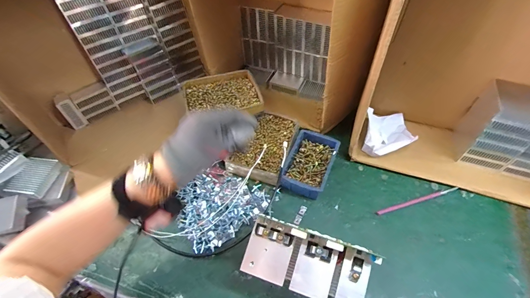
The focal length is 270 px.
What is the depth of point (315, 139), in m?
0.58
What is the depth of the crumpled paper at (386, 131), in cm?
63.3
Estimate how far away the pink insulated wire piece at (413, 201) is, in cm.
56.4
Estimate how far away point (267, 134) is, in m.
0.61
